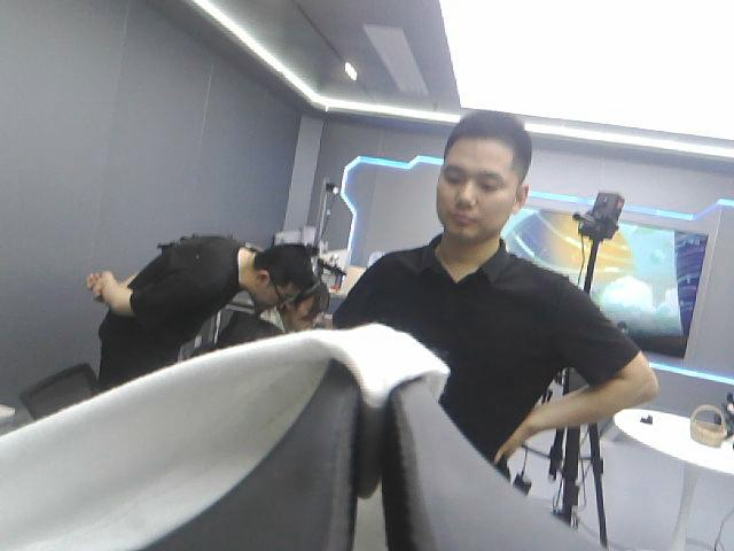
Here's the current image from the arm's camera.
Could you work out the distance between the surface at [198, 524] and the surface at [365, 242], in meters?
=> 5.18 meters
how far away is the surface at [346, 133] from the camera in this shot
In meters, please.
=> 5.37 meters
Let me know the depth of the surface at [376, 185]. In meters, please.
=> 5.24 meters
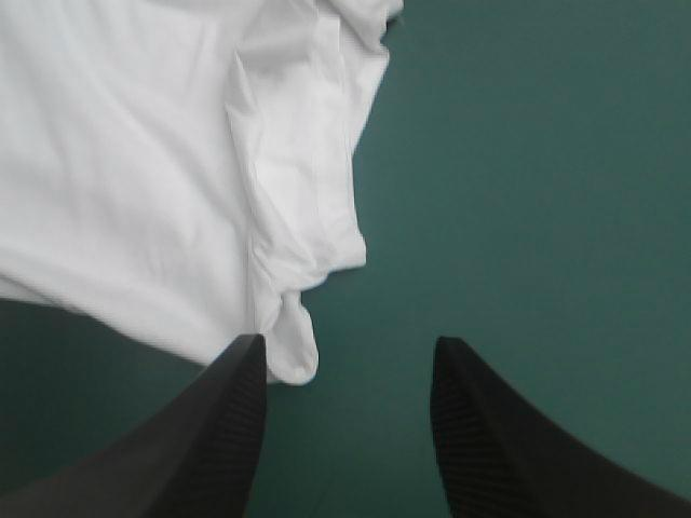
Could you work out the distance between the surface at [224, 305] and the surface at [550, 447], in meters?
=> 0.27 meters
how far away is the surface at [492, 219] from the camera in this shot
In meters, please.
=> 0.36 meters
Let me know the depth of the surface at [68, 42]. In meters, please.
=> 0.33 meters
